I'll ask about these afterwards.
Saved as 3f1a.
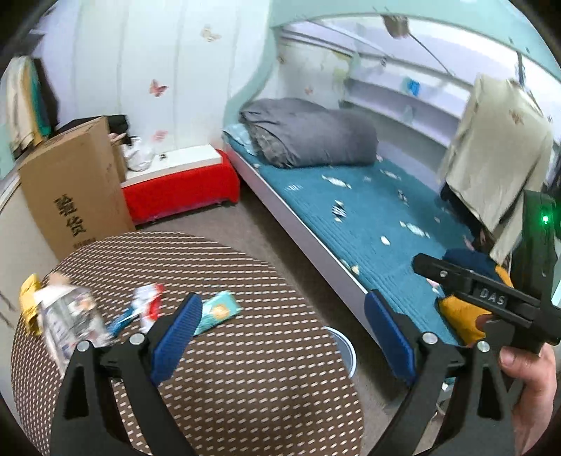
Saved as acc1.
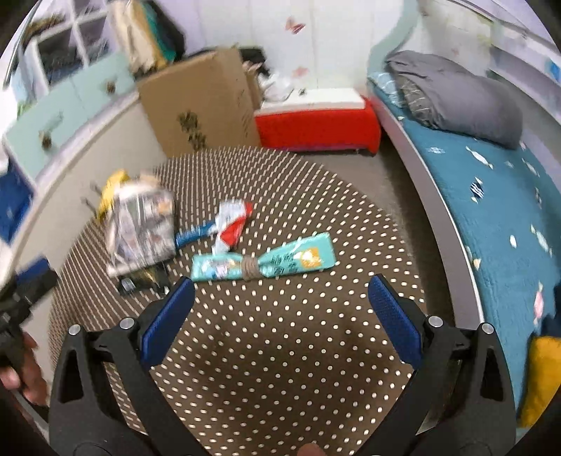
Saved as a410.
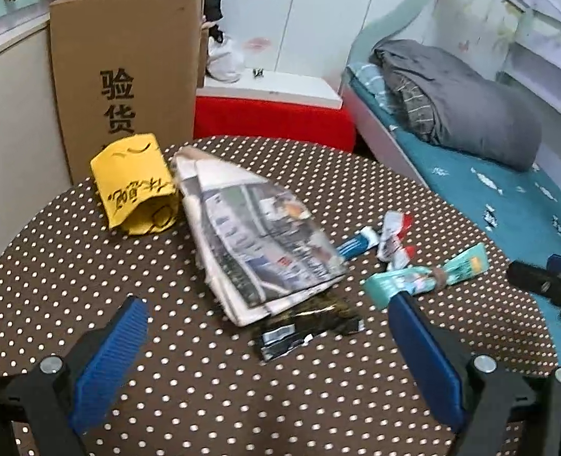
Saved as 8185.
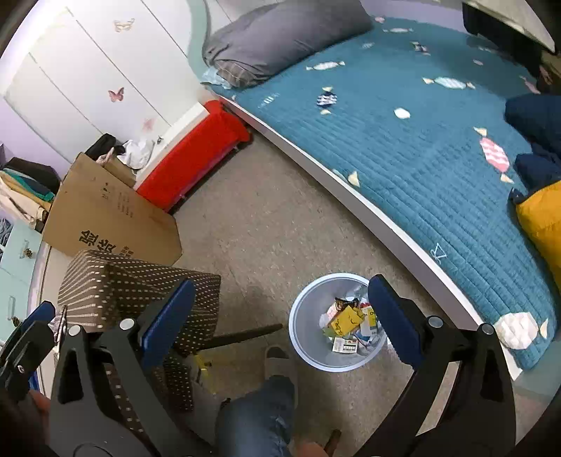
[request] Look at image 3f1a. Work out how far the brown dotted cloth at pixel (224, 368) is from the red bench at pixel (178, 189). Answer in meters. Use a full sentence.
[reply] The actual distance between the brown dotted cloth at pixel (224, 368) and the red bench at pixel (178, 189) is close to 1.274 m.
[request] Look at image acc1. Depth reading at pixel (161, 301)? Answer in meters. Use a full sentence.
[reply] Measured from the camera, pixel (161, 301) is 0.082 m away.
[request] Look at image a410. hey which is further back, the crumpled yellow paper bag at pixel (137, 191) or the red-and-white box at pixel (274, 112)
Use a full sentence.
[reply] Between the crumpled yellow paper bag at pixel (137, 191) and the red-and-white box at pixel (274, 112), the object deeper in the scene is the red-and-white box.
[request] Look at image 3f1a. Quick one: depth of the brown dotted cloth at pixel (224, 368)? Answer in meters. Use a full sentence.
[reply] The scene depth at the brown dotted cloth at pixel (224, 368) is 0.204 m.
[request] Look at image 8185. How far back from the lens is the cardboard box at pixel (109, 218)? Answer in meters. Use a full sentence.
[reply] Along the camera's viewing axis, the cardboard box at pixel (109, 218) is 0.836 m out.
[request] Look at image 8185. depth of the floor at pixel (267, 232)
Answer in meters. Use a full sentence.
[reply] In camera coordinates, the floor at pixel (267, 232) has a depth of 1.008 m.
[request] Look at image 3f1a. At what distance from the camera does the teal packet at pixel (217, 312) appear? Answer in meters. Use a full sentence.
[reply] Seen from the camera, the teal packet at pixel (217, 312) lies at a depth of 0.234 m.
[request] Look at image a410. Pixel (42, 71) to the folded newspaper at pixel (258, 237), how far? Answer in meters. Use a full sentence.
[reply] The distance of pixel (42, 71) from the folded newspaper at pixel (258, 237) is about 0.903 m.
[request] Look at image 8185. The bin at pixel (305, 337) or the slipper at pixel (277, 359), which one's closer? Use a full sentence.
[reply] Comparing the slipper at pixel (277, 359) and the bin at pixel (305, 337), the smaller distance from the camera belongs to the bin.
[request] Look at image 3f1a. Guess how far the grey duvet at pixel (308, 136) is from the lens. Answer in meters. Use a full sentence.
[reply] The estimated depth of the grey duvet at pixel (308, 136) from the camera is 1.147 m.
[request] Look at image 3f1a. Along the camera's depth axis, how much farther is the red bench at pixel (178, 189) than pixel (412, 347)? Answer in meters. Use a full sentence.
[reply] The offset in depth of the red bench at pixel (178, 189) relative to pixel (412, 347) is 1.180 m.
